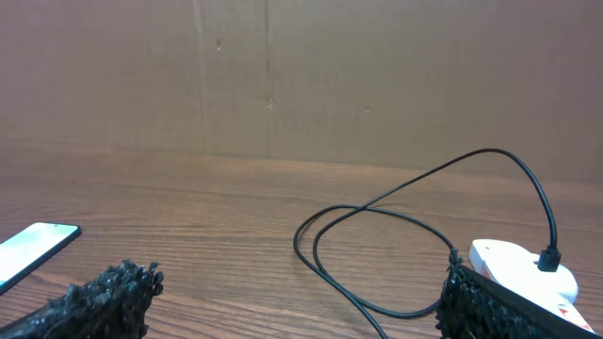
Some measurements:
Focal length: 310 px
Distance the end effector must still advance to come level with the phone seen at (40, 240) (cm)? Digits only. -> 24.1
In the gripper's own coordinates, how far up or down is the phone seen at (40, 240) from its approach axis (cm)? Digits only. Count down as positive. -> 17.5
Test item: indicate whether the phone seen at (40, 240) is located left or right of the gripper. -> left
